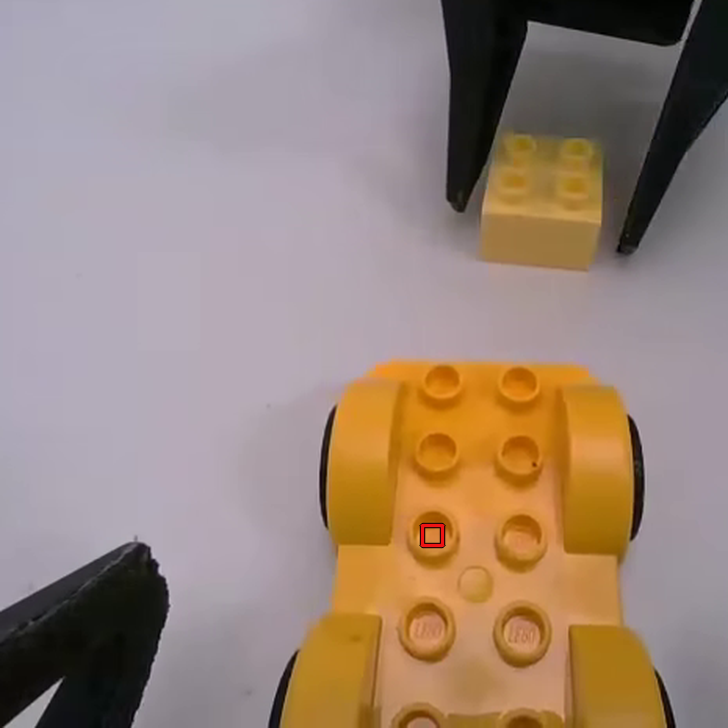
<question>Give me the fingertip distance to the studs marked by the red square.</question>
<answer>Roughly 19 millimeters</answer>
